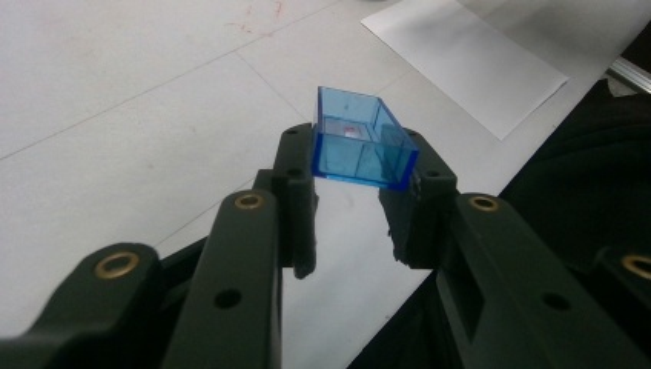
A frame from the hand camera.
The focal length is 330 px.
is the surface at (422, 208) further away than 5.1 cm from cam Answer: Yes
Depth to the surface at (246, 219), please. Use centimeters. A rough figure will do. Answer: 7
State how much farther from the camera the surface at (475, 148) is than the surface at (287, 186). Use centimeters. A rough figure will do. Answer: 15
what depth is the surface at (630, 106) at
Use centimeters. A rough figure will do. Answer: 27
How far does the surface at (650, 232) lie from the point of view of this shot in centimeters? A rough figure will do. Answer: 20
